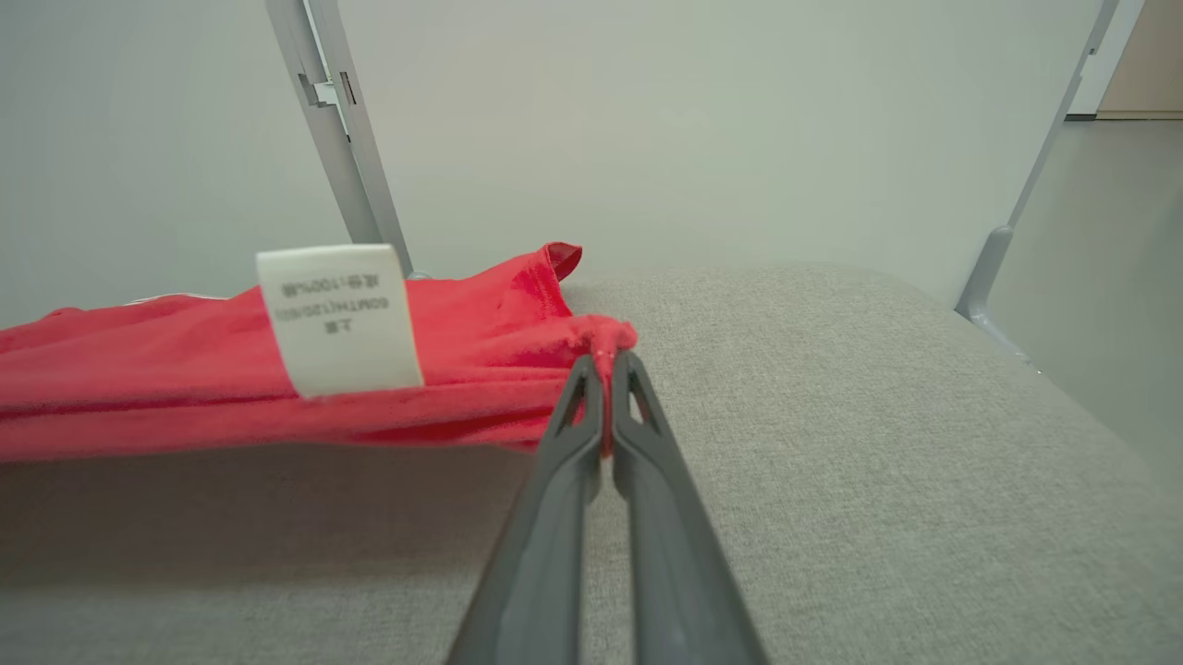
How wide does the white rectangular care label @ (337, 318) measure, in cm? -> approximately 2.7 centimetres
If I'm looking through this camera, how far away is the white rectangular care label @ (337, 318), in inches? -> approximately 3.6 inches
